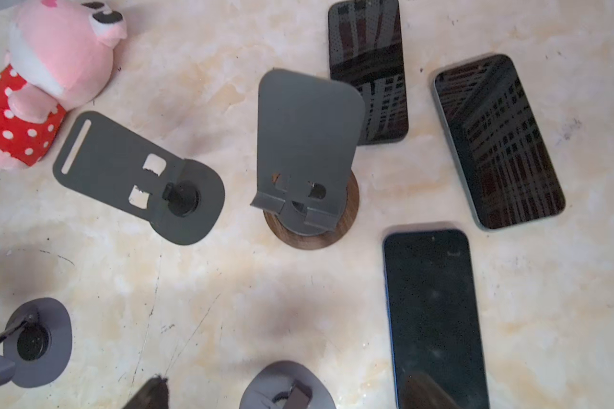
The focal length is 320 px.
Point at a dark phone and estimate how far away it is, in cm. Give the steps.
Location: (366, 40)
Opposite edges: (330, 73), (403, 67)
Size in the image = √((403 − 330)² + (73 − 67)²) = 73 px
Actual size ≈ 7.1 cm
Depth = focal length × actual size ÷ size in the image = 320 × 7.1 ÷ 73 = 31.1 cm
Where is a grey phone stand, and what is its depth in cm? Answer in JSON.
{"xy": [114, 166], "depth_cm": 25.4}
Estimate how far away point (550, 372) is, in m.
0.26
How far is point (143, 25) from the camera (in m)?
0.39
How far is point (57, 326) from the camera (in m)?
0.34
